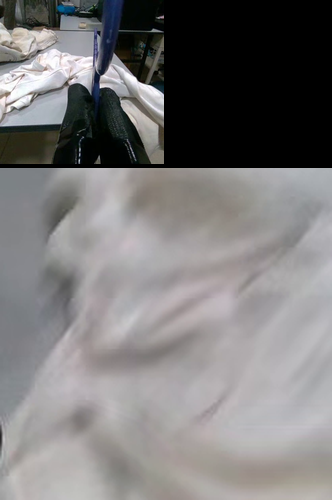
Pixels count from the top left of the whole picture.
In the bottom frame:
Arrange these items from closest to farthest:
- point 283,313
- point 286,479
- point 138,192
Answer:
point 286,479 → point 283,313 → point 138,192

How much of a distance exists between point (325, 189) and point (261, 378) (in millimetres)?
91

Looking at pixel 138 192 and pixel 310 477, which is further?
pixel 138 192

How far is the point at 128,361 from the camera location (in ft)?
0.674

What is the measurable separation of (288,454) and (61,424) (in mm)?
66

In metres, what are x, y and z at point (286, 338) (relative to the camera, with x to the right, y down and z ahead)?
(0.039, 0.002, 0.208)

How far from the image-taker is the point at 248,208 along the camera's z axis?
0.798 ft

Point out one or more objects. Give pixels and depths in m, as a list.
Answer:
- white cloth [232,469]: 0.166 m

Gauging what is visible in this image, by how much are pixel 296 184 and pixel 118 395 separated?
0.379 feet

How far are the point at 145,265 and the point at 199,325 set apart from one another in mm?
33

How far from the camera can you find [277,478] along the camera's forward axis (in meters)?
0.165

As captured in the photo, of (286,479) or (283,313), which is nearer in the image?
(286,479)

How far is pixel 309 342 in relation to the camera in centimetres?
20.8

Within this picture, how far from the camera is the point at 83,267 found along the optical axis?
0.244 m

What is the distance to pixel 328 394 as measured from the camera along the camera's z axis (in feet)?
0.641

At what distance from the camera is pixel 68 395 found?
19.3 cm

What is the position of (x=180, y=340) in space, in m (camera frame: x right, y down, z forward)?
(0.004, 0.003, 0.210)

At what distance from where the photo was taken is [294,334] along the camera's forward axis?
209 millimetres
